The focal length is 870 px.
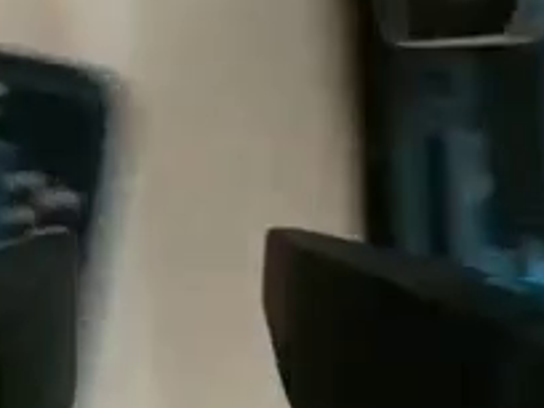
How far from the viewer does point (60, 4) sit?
0.197 metres

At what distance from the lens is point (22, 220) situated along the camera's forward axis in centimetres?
19.6

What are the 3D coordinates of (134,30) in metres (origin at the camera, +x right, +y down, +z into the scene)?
(-0.033, -0.042, 0.205)

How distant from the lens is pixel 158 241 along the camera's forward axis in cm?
21.1

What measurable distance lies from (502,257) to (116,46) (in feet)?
0.337

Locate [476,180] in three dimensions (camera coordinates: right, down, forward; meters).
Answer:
(0.046, -0.006, 0.217)

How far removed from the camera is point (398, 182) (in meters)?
0.219

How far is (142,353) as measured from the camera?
0.692ft

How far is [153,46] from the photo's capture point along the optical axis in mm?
207

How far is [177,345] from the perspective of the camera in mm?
214

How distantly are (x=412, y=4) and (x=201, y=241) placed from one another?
0.074 metres

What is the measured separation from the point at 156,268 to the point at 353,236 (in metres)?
0.052

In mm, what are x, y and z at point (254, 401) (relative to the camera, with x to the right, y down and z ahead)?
(-6, 49, 223)

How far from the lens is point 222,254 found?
0.714 feet

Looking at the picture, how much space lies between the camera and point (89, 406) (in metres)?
0.206

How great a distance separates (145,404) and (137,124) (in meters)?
0.068
